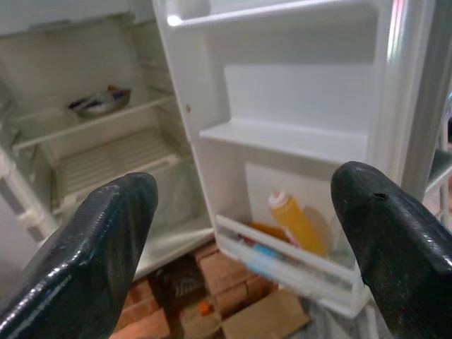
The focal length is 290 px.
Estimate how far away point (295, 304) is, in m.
0.859
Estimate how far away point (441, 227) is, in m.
0.062
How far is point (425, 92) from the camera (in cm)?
36.0
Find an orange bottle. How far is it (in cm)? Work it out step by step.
Location: (296, 222)
Opposite edges: (273, 192), (318, 255)
Size in pixels = sqrt((318 - 273)^2 + (255 - 192)^2) = 77 px
Physical size: about 15.4 cm
Distance = focal length * physical size / size in pixels = 290 * 15.4 / 77 = 58.0 cm
